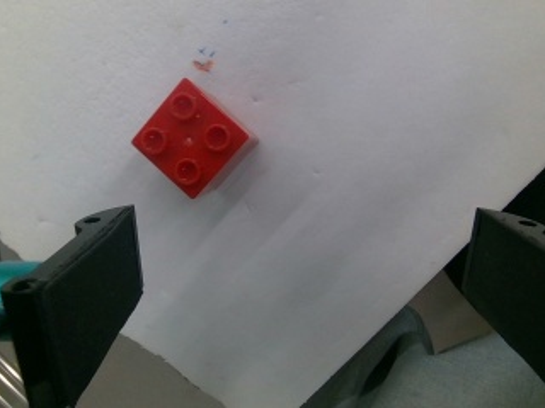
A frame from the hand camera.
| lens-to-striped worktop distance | no striped worktop visible |
| measured depth of the spot at pixel (402, 240) | 6 in |
| depth order the spot at pixel (367, 215) vs the red building brick - farther | the spot at pixel (367, 215) |
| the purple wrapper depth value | not in the image |
